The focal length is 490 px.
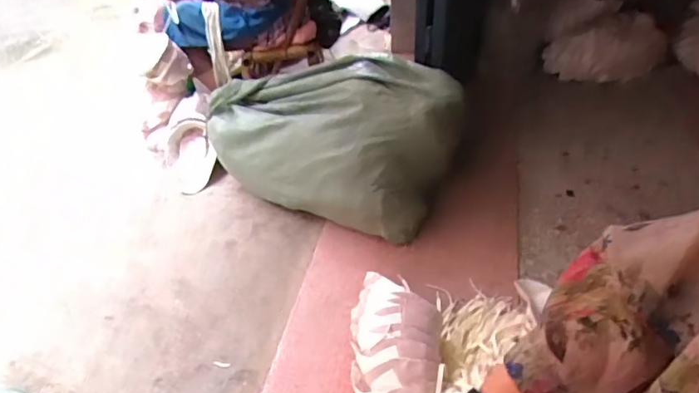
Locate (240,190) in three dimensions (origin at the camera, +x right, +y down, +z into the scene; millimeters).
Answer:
(-350, -19, 1571)

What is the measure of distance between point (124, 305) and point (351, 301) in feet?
1.895

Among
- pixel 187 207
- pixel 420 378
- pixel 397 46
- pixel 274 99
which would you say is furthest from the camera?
pixel 397 46

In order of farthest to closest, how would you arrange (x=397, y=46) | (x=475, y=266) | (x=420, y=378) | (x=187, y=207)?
(x=397, y=46) > (x=187, y=207) > (x=475, y=266) > (x=420, y=378)

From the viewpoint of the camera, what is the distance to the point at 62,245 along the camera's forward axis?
5.208 feet

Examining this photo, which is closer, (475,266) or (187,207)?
(475,266)

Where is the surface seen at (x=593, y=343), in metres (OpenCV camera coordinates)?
(0.160, 0.097, 0.331)

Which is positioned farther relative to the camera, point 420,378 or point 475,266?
point 475,266

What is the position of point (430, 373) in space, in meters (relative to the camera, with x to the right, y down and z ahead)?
(0.141, 0.309, 0.866)

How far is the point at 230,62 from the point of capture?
2.116 meters

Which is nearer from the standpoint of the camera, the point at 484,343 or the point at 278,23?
the point at 484,343

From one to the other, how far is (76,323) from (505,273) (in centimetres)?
108.6

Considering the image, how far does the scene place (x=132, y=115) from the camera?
1796 mm

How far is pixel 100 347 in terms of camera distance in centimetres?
114.8

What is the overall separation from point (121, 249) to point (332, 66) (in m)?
0.859

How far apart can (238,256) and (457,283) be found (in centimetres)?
58.5

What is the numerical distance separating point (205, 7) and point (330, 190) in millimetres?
852

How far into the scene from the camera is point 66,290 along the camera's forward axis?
1391 millimetres

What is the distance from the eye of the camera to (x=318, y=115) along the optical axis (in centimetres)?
128.1

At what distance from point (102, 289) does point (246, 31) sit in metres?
0.962

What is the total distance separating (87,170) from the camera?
179.3 cm

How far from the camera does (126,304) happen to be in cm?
122.9

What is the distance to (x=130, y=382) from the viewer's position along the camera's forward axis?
1.066 metres
